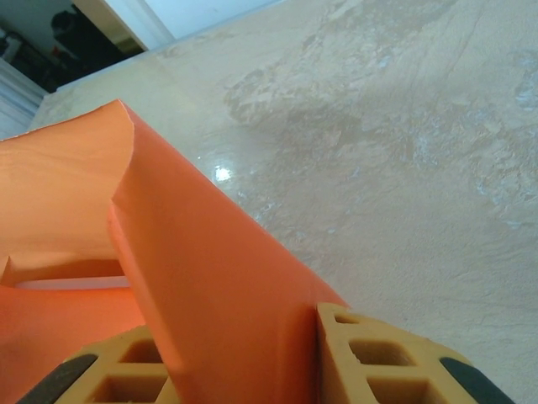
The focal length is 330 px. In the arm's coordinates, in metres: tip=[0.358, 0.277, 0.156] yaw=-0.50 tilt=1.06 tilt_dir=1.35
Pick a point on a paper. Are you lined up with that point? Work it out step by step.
Paper: at (211, 279)
Spot straight below the gripper: (269, 319)
Error right in the image ≈ 0.002 m
Error up in the image ≈ 0.002 m
Image right, in the arm's axes = (cos(yaw), sin(yaw)) = (cos(-0.50), sin(-0.50)) = (0.878, -0.479)
Image up, in the arm's axes = (-sin(yaw), cos(yaw)) = (0.479, 0.878)
Move = error right × image right + error up × image up = 0.002 × (0.878, -0.479) + 0.002 × (0.479, 0.878) = (0.003, 0.001) m
Goal = tip + move = (0.358, 0.277) + (0.003, 0.001) = (0.361, 0.278) m
Length of the move = √(0.003² + 0.001²) = 0.003 m
Lined up (within 0.02 m)? 0.003 < 0.02, so yes
